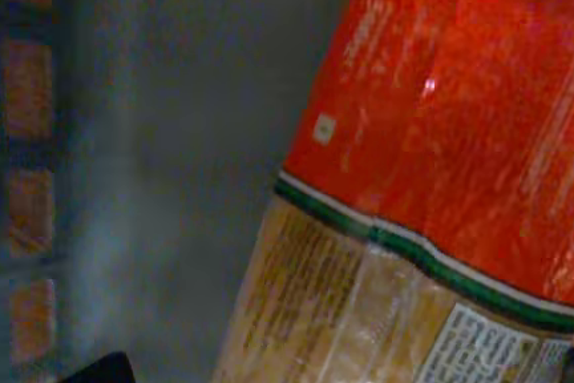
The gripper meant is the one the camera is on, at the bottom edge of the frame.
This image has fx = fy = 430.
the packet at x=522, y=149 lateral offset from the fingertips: right 3.8 centimeters
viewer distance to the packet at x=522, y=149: 9.3 centimeters
